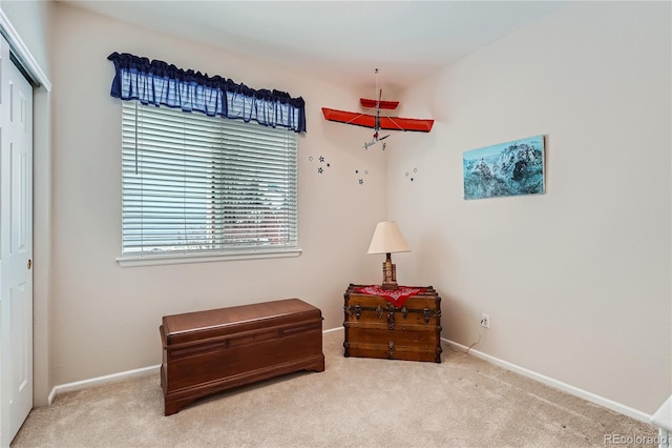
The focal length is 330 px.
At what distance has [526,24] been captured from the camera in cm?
252

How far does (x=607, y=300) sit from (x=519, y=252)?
0.63 m

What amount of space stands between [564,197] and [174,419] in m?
2.95

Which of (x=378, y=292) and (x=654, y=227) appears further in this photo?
(x=378, y=292)

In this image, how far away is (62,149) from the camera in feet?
7.51

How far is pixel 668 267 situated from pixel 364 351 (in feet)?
6.94

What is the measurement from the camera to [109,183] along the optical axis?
2439 millimetres

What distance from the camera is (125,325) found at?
8.21 feet

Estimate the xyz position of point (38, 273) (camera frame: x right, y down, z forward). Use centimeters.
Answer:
(-189, 32, 209)

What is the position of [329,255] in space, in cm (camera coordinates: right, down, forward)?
(-7, 33, 352)

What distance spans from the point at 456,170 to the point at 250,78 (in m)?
2.10

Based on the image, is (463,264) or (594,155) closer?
(594,155)

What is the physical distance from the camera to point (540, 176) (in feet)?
8.03

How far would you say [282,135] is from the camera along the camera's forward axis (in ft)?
10.6

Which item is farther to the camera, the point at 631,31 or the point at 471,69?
the point at 471,69

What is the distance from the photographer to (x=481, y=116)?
287 cm

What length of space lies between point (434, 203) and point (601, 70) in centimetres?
160

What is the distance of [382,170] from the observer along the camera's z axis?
3.90 meters

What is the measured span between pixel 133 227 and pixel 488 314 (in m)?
2.98

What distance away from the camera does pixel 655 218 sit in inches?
75.9

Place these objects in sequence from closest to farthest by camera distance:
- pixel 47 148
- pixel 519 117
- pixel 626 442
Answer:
pixel 626 442
pixel 47 148
pixel 519 117

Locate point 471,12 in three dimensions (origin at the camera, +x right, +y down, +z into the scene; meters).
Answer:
(0.98, -1.52, 2.37)

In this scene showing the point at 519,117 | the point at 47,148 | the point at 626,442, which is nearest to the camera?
the point at 626,442
